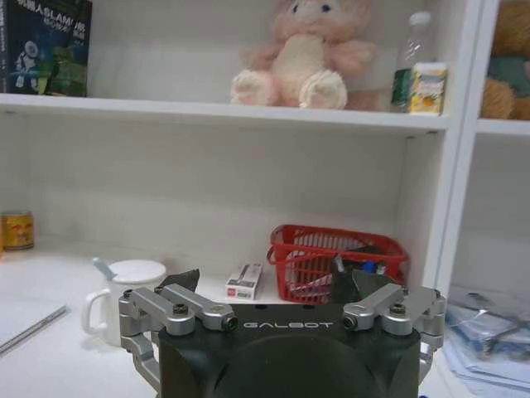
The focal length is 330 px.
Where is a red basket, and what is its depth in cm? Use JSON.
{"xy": [302, 252], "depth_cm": 58.8}
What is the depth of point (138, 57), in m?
0.782
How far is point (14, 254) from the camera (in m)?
0.742
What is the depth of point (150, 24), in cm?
76.5
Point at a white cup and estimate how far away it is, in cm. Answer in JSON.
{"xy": [135, 274], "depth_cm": 45.3}
